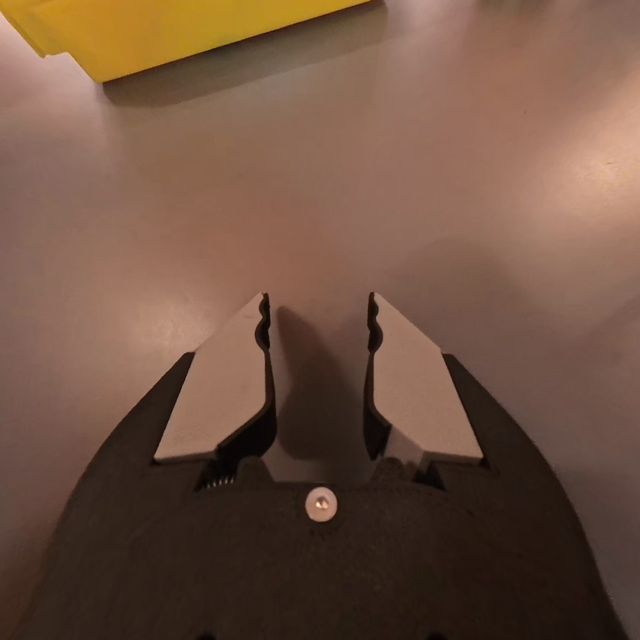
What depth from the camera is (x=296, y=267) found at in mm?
170

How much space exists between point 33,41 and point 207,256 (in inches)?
7.80

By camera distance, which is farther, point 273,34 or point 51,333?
point 273,34

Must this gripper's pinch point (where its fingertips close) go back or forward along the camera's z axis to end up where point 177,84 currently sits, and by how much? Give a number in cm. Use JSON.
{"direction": "forward", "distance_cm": 7.1}

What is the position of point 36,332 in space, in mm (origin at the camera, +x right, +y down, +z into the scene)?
(-177, 8, 168)

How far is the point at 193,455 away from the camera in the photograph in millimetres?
62

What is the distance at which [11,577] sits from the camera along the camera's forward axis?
5.17 inches

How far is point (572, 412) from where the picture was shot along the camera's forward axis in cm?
13.7

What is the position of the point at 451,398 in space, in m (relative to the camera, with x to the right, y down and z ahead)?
(0.037, 0.022, 0.076)

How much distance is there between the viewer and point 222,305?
0.166m

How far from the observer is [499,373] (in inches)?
5.68

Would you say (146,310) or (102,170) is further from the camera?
(102,170)

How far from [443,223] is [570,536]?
0.163 m

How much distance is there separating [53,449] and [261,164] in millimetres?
217

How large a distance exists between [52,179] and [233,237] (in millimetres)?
154

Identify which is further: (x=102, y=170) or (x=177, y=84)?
(x=177, y=84)

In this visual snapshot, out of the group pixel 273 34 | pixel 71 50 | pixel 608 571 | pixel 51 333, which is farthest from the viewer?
pixel 273 34

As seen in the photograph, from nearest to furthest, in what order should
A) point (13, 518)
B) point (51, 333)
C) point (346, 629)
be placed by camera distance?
1. point (346, 629)
2. point (13, 518)
3. point (51, 333)

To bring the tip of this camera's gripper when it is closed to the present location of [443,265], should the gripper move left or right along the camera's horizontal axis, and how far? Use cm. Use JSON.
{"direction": "right", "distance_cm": 7.6}

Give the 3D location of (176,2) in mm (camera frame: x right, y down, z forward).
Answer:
(-105, -231, 195)

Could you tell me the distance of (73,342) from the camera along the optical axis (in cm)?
16.4

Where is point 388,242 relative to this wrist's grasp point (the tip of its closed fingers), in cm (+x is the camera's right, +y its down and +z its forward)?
(4.4, -3.5, 1.9)

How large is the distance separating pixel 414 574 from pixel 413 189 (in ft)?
0.641

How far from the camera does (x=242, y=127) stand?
0.206 m

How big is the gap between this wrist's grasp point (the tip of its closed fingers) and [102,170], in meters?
0.196

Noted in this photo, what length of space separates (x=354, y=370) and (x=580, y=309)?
0.434 ft

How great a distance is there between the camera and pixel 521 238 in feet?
0.545
